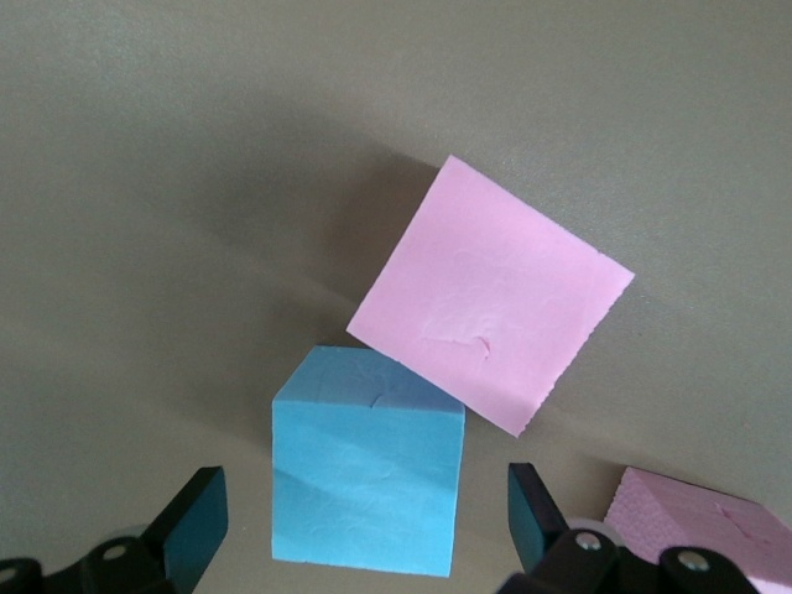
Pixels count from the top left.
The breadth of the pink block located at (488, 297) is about 0.060 meters.
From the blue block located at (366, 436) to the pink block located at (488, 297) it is 0.058 meters.
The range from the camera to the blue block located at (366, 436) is 0.151 meters.
